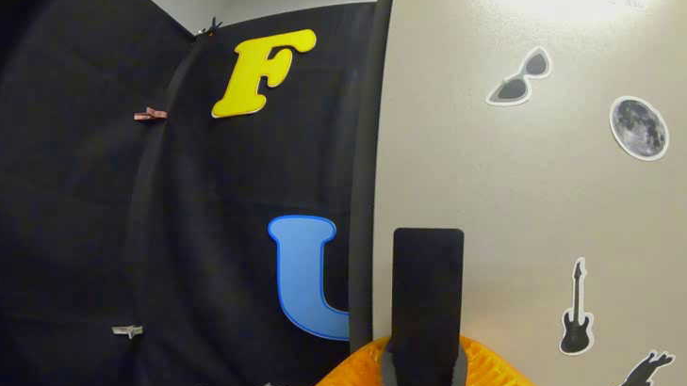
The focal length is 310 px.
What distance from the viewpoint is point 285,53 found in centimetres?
79.2

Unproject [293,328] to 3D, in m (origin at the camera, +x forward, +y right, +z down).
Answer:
(0.626, -0.131, 0.343)

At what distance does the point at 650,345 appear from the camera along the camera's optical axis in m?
0.08

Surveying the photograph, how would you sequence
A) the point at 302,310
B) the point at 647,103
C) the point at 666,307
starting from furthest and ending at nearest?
the point at 302,310 > the point at 647,103 > the point at 666,307

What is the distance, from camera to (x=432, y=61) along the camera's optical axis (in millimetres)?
172

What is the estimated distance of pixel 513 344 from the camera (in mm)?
121

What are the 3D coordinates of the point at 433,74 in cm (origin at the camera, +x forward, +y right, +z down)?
(16.9, 5.2, -8.5)

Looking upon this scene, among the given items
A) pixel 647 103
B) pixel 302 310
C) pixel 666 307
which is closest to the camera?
pixel 666 307

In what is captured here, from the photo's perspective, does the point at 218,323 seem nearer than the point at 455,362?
No

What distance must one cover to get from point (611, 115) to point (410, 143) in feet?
0.41

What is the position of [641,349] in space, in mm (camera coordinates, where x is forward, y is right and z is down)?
(86, 163, 107)

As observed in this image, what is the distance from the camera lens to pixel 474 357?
105 millimetres

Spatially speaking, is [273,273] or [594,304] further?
[273,273]

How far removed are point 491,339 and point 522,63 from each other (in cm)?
18.7

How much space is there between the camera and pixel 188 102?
0.84 m

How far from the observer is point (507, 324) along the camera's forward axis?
0.408ft

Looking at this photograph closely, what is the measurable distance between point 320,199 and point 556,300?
570mm

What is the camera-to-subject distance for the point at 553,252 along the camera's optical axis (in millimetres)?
123

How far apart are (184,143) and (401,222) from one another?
0.83 m

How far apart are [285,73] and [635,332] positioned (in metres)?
0.88

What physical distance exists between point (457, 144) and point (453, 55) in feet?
0.24

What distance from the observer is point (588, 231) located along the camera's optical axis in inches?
4.60

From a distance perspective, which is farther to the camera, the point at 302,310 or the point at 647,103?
the point at 302,310
